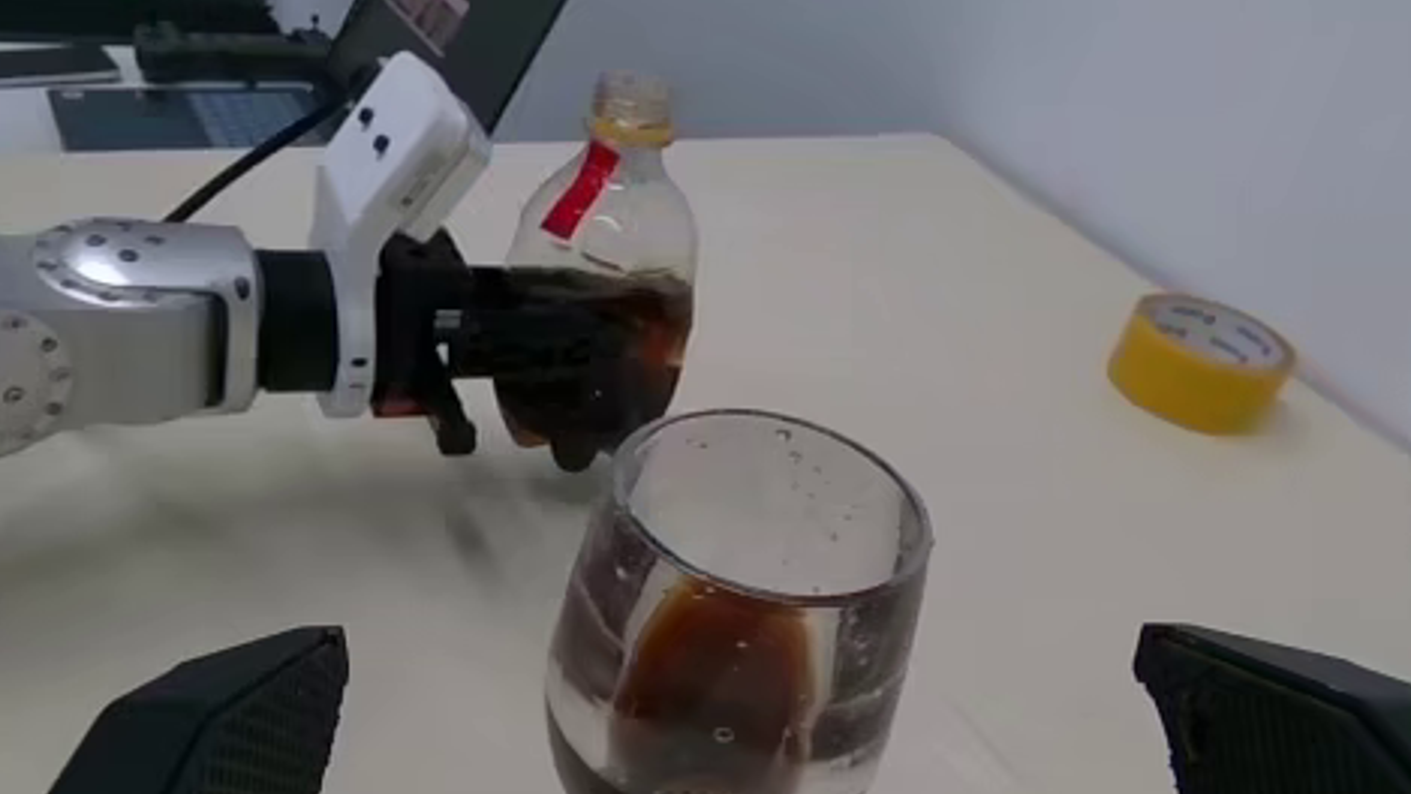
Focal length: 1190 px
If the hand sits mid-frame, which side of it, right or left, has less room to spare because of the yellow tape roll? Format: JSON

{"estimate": "right"}

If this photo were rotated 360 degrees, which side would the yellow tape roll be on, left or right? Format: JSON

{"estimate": "right"}

